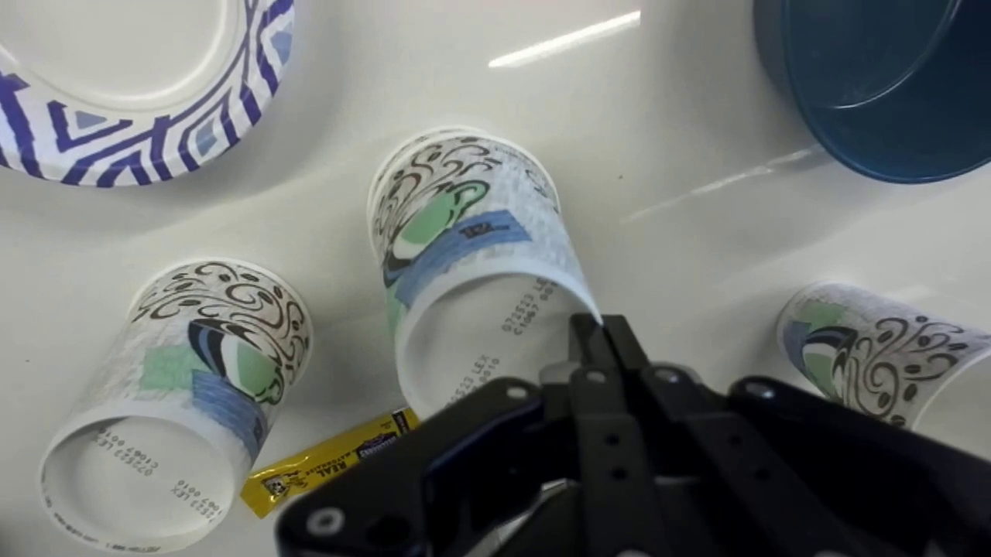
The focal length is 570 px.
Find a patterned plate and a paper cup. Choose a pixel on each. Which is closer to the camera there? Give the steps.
Patterned plate: pixel (77, 141), depth ≈ 22.8 cm
Paper cup: pixel (156, 445), depth ≈ 19.6 cm
Compare the depths: 19.6 < 22.8
Answer: paper cup
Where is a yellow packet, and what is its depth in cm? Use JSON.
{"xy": [297, 474], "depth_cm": 32.6}
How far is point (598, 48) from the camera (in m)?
0.281
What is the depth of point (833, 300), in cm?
34.1
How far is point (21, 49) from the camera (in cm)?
23.1
